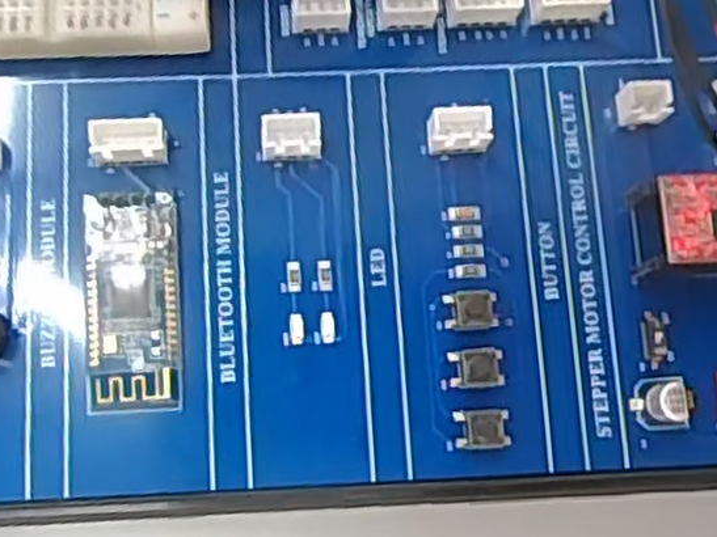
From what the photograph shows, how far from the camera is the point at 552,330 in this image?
0.168 metres

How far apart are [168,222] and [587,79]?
8.3 centimetres

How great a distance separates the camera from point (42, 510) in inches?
6.03

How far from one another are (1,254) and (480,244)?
8.5 centimetres

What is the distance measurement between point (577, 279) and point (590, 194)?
1.6 centimetres

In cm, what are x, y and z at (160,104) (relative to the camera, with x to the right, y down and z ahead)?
(-3.6, -3.0, 16.9)

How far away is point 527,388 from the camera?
0.539 ft

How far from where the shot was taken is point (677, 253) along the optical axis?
6.20 inches

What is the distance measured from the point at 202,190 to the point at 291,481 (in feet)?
0.177

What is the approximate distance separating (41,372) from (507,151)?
0.304 feet

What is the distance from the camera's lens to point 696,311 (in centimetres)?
17.0

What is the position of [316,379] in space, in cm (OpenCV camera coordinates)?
(-0.7, 1.9, 16.2)

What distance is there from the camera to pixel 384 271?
167mm

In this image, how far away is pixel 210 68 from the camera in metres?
0.171

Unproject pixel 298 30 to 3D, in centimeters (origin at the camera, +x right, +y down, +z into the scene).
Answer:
(-1.1, -4.5, 17.4)

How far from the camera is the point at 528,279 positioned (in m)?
0.168

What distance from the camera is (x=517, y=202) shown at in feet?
0.561

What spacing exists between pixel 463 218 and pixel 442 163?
0.44 inches
